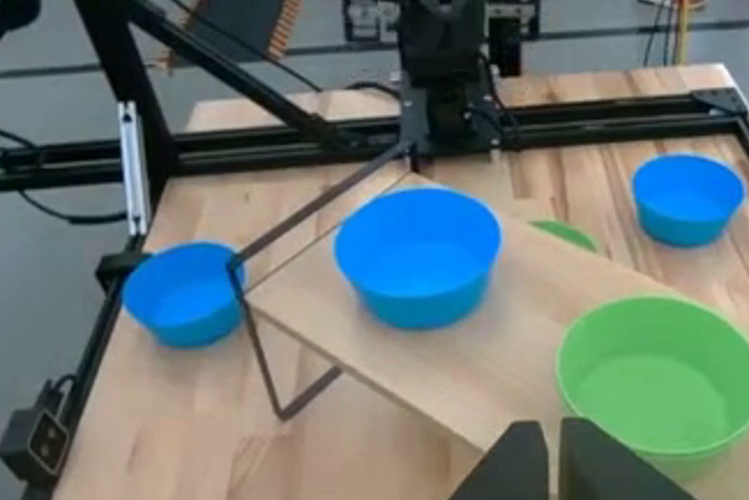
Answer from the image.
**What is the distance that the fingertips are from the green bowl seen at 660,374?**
15.0 inches

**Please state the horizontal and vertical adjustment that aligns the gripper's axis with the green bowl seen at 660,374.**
4.0 inches to the right / 5.6 inches down

